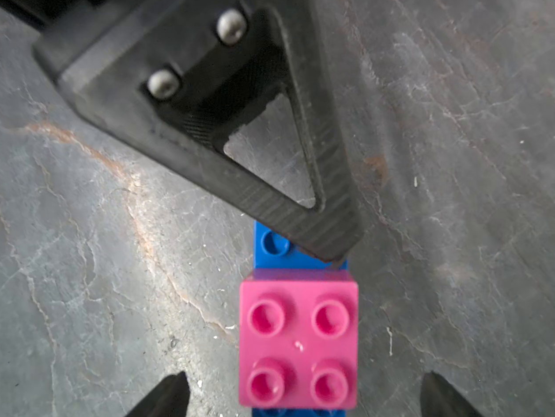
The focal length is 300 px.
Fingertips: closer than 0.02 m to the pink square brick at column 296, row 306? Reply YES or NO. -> NO
